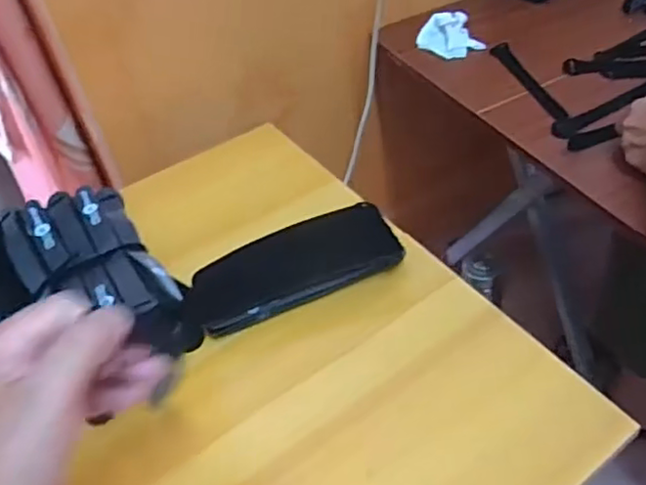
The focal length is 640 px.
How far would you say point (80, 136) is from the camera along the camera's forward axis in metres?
0.971

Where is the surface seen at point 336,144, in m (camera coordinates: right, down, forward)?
(0.022, -0.157, 1.015)

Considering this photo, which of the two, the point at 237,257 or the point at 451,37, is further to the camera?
the point at 451,37

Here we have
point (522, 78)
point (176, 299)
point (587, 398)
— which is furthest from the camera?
point (522, 78)

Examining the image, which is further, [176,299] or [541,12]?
[541,12]

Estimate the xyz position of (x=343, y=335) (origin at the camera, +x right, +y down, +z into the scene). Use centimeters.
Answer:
(2.0, 8.9, 62.2)

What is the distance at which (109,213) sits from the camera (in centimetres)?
67.2

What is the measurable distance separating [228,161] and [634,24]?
0.615 meters

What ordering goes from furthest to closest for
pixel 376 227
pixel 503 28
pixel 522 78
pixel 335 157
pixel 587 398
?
pixel 335 157 → pixel 503 28 → pixel 522 78 → pixel 376 227 → pixel 587 398

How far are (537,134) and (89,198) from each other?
499mm

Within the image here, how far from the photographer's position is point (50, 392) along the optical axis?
31.3cm

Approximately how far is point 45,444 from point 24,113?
71.7 centimetres

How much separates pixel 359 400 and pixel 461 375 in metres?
0.093

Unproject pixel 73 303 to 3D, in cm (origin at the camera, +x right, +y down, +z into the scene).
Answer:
(-13.0, 3.1, 35.0)

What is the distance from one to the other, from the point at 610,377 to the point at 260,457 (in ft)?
2.221

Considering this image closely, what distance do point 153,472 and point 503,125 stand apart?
20.51 inches

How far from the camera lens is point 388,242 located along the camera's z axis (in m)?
0.642

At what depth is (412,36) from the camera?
93.9 cm

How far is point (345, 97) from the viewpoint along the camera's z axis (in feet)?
3.236

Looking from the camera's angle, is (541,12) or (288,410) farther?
(541,12)

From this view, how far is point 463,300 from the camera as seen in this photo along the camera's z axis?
61.7cm

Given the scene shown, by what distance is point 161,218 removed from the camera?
747 millimetres

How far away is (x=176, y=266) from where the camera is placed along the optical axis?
0.708 meters
